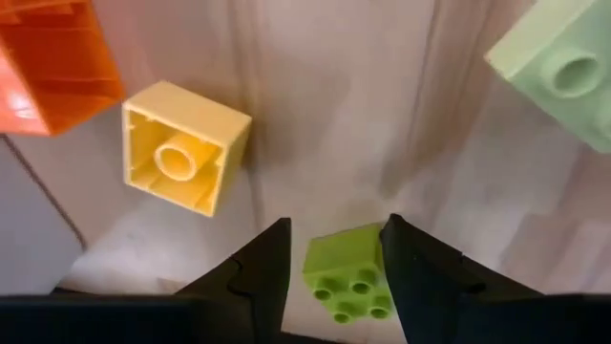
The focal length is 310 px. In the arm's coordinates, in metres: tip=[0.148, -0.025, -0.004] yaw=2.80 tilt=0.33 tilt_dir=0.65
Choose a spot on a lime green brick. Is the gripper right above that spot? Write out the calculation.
Lime green brick: pixel (348, 277)
Spot straight below the gripper: (341, 201)
Gap right in the picture ≈ 0.007 m
Gap up in the picture ≈ -0.019 m
Picture right, in the arm's axes = (cos(yaw), sin(yaw)) = (cos(2.80), sin(2.80)) = (-0.942, 0.335)
Picture up, in the arm's axes = (-sin(yaw), cos(yaw)) = (-0.335, -0.942)
Move = gap right × picture right + gap up × picture up = 0.007 × (-0.942, 0.335) + (-0.019) × (-0.335, -0.942) = (0.000, 0.020) m
New position = tip + move = (0.148, -0.025) + (0.000, 0.020) = (0.148, -0.005) m
Distance to move = √(0.000² + 0.020²) = 0.02000 m
Lined up (within 0.02 m)? 0.02000 ≥ 0.02, so no
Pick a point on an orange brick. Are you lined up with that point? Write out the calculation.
Orange brick: pixel (52, 62)
Spot straight below the gripper: (341, 201)
Gap right in the picture ≈ -0.081 m
Gap up in the picture ≈ 0.055 m
Picture right, in the arm's axes = (cos(yaw), sin(yaw)) = (cos(2.80), sin(2.80)) = (-0.942, 0.335)
Picture up, in the arm's axes = (-sin(yaw), cos(yaw)) = (-0.335, -0.942)
Move = gap right × picture right + gap up × picture up = -0.081 × (-0.942, 0.335) + 0.055 × (-0.335, -0.942) = (0.058, -0.079) m
New position = tip + move = (0.148, -0.025) + (0.058, -0.079) = (0.206, -0.104) m
Distance to move = √(0.058² + (-0.079)²) = 0.098 m
Lined up (within 0.02 m)? 0.098 ≥ 0.02, so no
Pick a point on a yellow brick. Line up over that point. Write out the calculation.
Yellow brick: pixel (183, 148)
Spot straight below the gripper: (341, 201)
Gap right in the picture ≈ -0.047 m
Gap up in the picture ≈ 0.032 m
Picture right, in the arm's axes = (cos(yaw), sin(yaw)) = (cos(2.80), sin(2.80)) = (-0.942, 0.335)
Picture up, in the arm's axes = (-sin(yaw), cos(yaw)) = (-0.335, -0.942)
Move = gap right × picture right + gap up × picture up = -0.047 × (-0.942, 0.335) + 0.032 × (-0.335, -0.942) = (0.034, -0.046) m
New position = tip + move = (0.148, -0.025) + (0.034, -0.046) = (0.182, -0.071) m
Distance to move = √(0.034² + (-0.046)²) = 0.057 m
Already lined up (within 0.02 m)? 0.057 ≥ 0.02, so no
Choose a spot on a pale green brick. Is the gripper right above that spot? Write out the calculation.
Pale green brick: pixel (563, 71)
Spot straight below the gripper: (341, 201)
Gap right in the picture ≈ 0.044 m
Gap up in the picture ≈ 0.060 m
Picture right, in the arm's axes = (cos(yaw), sin(yaw)) = (cos(2.80), sin(2.80)) = (-0.942, 0.335)
Picture up, in the arm's axes = (-sin(yaw), cos(yaw)) = (-0.335, -0.942)
Move = gap right × picture right + gap up × picture up = 0.044 × (-0.942, 0.335) + 0.060 × (-0.335, -0.942) = (-0.062, -0.042) m
New position = tip + move = (0.148, -0.025) + (-0.062, -0.042) = (0.086, -0.067) m
Distance to move = √((-0.062)² + (-0.042)²) = 0.075 m
Lined up (within 0.02 m)? 0.075 ≥ 0.02, so no
